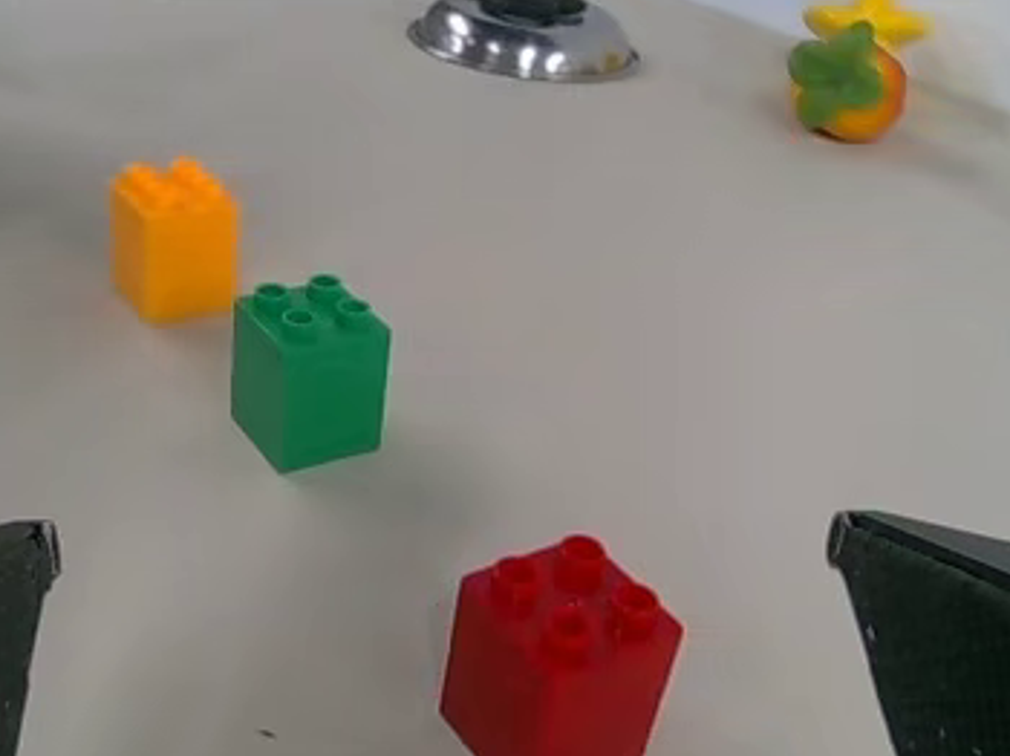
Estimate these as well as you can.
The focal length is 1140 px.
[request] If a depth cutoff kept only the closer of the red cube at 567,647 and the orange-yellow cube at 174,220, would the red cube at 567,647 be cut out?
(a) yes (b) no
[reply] b
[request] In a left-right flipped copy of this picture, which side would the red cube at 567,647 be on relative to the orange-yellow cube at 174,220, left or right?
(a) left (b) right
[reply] a
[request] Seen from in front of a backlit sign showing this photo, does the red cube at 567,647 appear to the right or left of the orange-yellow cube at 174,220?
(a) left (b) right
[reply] b
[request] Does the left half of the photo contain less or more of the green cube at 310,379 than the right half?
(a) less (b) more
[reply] b
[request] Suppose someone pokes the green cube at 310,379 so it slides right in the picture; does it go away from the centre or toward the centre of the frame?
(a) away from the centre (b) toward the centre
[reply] b
